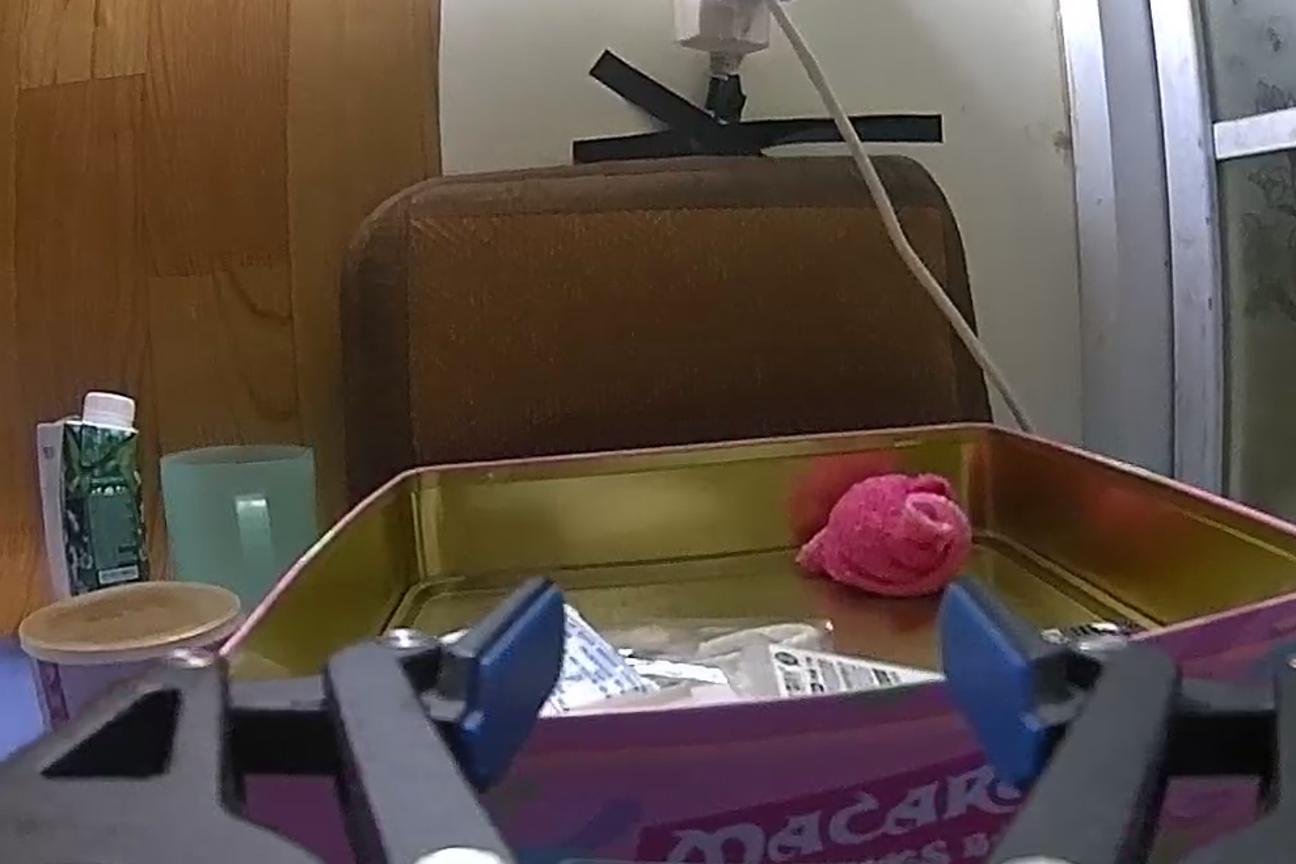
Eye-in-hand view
Input: Determine the physical width of the pink soft cloth. Report lengths in m. Just the number.
Output: 0.067
